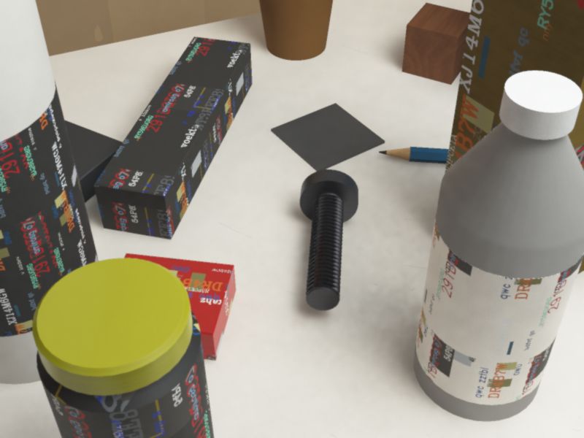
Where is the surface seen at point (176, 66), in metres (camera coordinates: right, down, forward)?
(-0.088, -0.115, 0.597)

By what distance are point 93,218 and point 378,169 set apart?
20.2 cm

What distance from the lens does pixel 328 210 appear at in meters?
0.491

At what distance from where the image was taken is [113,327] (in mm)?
281

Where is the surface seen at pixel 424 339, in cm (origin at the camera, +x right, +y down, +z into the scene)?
(6.8, 6.2, 40.5)

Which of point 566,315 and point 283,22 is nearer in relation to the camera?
point 566,315

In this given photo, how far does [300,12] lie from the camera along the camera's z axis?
641 mm

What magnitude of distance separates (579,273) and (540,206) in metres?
0.187

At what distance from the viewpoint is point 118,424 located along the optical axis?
283 millimetres

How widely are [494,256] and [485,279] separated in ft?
0.048

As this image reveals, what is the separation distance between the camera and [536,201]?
321 mm

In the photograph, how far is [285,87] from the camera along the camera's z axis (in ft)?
2.119

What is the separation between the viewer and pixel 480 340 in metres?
0.369

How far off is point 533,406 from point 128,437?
0.227 meters

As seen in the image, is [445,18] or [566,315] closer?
[566,315]

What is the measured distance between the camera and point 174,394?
11.34 inches

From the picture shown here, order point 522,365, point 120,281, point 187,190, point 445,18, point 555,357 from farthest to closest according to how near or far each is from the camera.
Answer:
point 445,18, point 187,190, point 555,357, point 522,365, point 120,281
